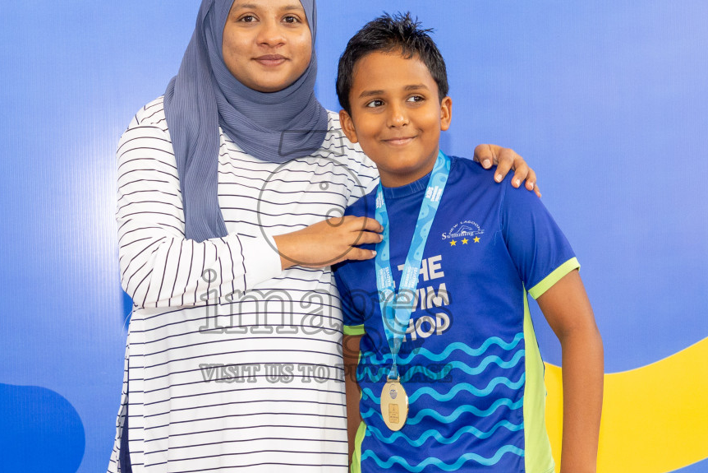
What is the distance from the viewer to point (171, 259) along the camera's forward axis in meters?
1.26

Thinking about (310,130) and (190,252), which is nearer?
(190,252)

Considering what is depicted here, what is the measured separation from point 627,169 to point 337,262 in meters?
1.01

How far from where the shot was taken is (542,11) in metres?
2.08

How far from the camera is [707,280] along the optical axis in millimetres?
2096

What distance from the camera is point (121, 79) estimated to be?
2.01 metres

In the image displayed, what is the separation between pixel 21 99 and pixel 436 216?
114 cm

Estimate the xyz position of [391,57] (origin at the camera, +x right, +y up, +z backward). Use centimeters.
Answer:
(6, 30, -141)

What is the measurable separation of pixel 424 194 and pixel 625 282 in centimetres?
87

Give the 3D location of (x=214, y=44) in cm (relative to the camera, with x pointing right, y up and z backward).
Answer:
(-25, 34, -146)

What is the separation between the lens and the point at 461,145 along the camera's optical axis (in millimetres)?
2073

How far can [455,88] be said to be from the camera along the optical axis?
207cm

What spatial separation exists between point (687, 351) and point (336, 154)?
110cm

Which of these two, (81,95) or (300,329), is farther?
(81,95)

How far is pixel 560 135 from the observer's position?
81.8 inches

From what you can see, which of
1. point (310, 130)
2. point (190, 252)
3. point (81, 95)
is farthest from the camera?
point (81, 95)

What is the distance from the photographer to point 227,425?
4.23ft

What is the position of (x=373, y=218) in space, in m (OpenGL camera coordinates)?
(0.03, 0.03, -1.44)

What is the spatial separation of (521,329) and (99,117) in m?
1.18

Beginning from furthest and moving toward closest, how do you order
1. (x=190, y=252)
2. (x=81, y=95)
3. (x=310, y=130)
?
(x=81, y=95), (x=310, y=130), (x=190, y=252)

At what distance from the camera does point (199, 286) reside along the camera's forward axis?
126cm

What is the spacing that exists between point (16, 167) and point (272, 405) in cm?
106
